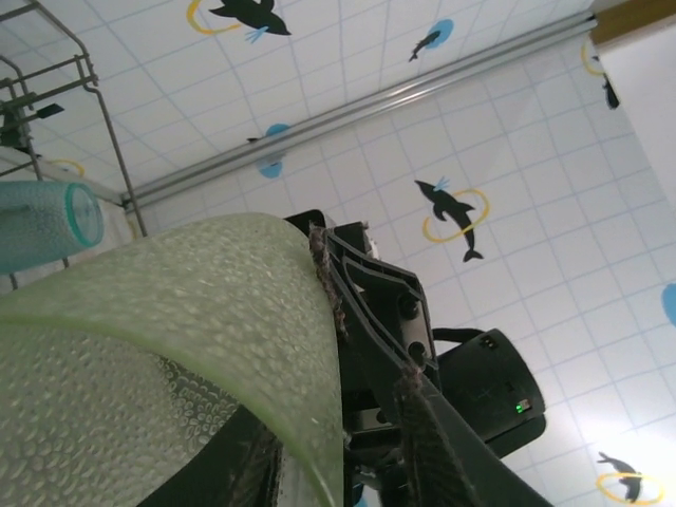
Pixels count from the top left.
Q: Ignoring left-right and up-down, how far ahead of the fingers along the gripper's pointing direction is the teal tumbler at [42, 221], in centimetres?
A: 21.2 centimetres.
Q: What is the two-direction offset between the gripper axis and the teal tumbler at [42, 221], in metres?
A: 0.221 metres to the left, 0.045 metres down.
